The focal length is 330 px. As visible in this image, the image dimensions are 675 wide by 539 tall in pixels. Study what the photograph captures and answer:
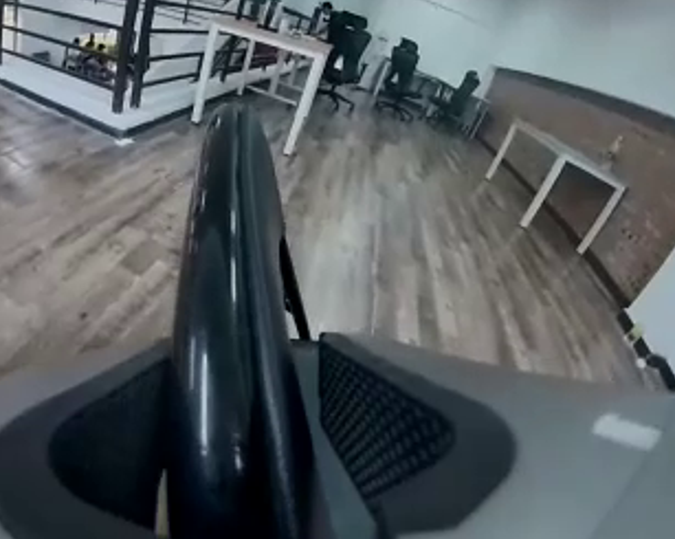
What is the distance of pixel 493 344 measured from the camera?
1.511 m

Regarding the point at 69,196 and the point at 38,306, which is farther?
the point at 69,196

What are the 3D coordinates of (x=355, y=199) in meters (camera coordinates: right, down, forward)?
(0.116, -0.422, 2.023)

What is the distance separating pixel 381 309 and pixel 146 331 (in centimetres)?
87.8

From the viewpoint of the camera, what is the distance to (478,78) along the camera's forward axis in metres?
4.833

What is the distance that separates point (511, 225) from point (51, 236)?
10.414ft

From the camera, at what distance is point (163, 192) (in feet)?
4.276

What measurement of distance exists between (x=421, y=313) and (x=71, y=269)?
1333mm

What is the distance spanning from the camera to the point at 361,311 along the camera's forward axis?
1323 millimetres

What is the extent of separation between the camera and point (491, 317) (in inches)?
65.21

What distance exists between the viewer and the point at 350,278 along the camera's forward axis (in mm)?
1444

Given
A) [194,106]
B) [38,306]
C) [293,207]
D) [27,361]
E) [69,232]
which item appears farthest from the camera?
[194,106]

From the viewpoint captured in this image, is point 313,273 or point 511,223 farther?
point 511,223

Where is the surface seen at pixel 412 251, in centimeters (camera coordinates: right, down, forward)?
(39.8, -8.6, 182.1)

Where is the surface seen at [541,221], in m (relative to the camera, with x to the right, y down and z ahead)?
(2.139, -0.402, 3.365)

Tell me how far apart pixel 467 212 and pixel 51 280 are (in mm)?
2689

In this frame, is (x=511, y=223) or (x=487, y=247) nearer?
(x=487, y=247)

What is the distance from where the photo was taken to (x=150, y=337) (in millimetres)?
850

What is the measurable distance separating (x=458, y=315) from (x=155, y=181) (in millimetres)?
1522

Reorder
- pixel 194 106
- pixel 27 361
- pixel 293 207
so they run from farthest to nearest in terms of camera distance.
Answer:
pixel 194 106
pixel 293 207
pixel 27 361

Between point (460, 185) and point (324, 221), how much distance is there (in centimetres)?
202.3

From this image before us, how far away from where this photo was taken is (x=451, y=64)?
5.224 m

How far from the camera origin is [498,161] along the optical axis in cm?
368.3
